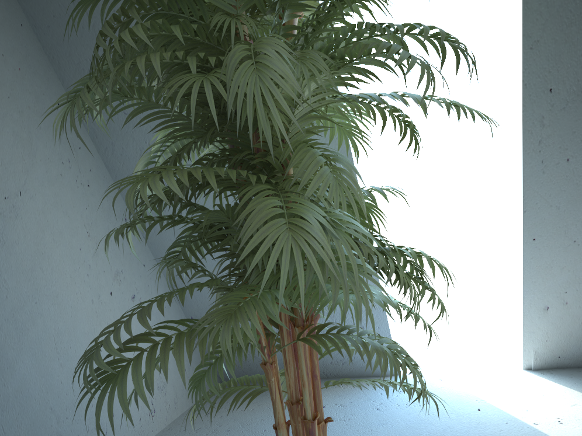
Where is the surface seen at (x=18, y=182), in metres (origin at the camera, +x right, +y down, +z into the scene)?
(-0.98, -0.13, 1.86)

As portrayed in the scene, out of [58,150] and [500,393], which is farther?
[500,393]

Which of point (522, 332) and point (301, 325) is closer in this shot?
point (301, 325)

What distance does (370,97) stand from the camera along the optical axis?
4.14 feet

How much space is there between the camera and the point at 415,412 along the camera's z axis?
2395mm

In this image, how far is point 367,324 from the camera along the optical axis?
277 cm

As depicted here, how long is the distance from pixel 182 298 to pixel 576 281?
2.10 m

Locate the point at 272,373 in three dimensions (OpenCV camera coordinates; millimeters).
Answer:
(-42, 349, 1159)

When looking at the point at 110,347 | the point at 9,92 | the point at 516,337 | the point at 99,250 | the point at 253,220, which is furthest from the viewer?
the point at 516,337

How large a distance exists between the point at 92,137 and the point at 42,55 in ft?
1.27

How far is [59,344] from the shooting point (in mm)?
1962

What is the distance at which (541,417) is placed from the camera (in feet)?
7.14

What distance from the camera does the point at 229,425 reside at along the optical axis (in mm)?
2512

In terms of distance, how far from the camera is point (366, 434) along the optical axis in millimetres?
2215

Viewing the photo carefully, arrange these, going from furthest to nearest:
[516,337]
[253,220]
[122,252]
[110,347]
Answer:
[516,337] > [122,252] > [110,347] > [253,220]

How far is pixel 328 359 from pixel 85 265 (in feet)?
4.91

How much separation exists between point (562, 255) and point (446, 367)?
3.32 feet

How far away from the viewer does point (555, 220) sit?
2.22 meters

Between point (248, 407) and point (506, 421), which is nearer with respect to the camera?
point (506, 421)

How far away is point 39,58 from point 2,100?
30 centimetres

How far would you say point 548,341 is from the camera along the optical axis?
266 cm

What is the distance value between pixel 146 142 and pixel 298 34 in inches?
51.0

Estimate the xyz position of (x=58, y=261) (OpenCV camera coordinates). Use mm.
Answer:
(-900, 170, 2010)
